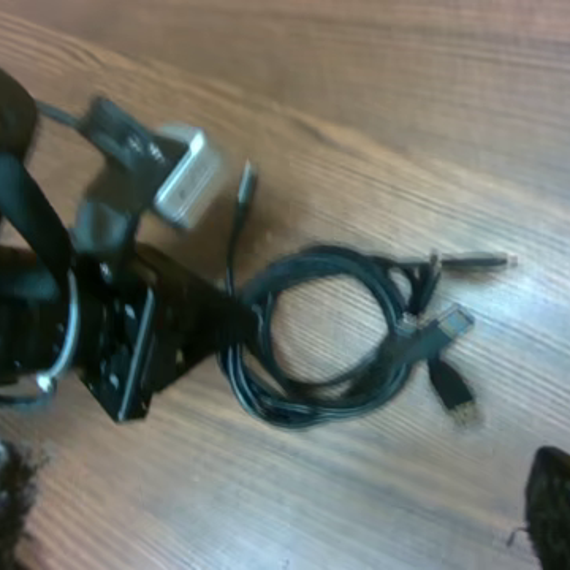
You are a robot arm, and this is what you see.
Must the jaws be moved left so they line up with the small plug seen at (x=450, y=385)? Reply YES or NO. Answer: NO.
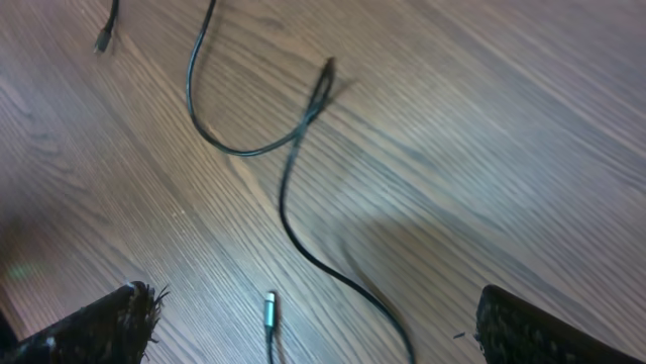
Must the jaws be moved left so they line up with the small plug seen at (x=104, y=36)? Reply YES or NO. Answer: YES.
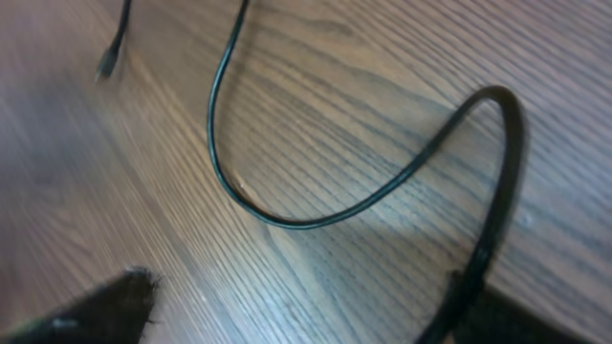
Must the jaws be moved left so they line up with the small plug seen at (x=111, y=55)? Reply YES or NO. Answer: YES.
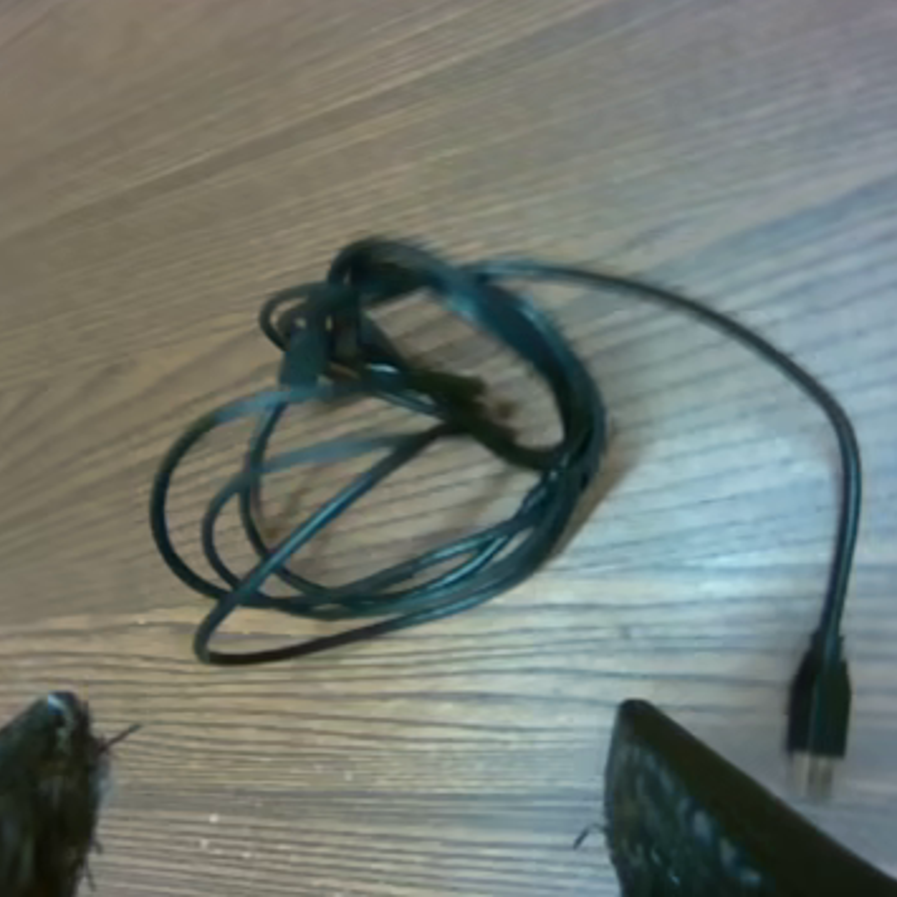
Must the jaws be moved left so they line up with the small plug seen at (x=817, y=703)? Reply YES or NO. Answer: NO.
